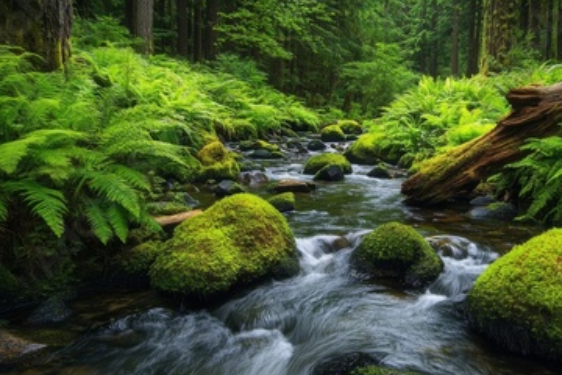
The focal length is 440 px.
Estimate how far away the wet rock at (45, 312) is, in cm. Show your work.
Edge pixels: (26, 323), (64, 299)
Physical span ≈ 38.3 cm
Span in pixels = √((64 − 26)² + (323 − 299)²) = 45 px
Distance from the camera = focal length × physical span ÷ span in pixels = 440 × 38.3 ÷ 45 = 374.5 cm
